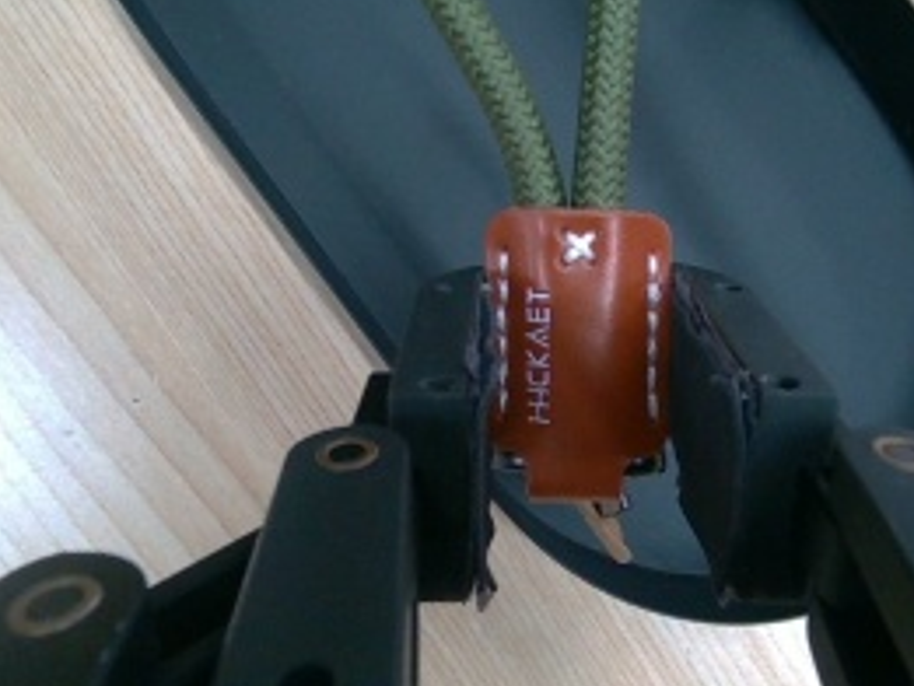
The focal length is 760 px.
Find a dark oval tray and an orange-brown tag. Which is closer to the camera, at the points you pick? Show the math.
Dark oval tray: at (828, 173), depth: about 21.2 cm
Orange-brown tag: at (572, 260), depth: about 9.5 cm
Compare the depths: 9.5 < 21.2
Closer to the camera: orange-brown tag
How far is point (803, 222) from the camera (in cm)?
21.1
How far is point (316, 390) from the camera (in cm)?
20.0
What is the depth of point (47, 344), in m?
0.195
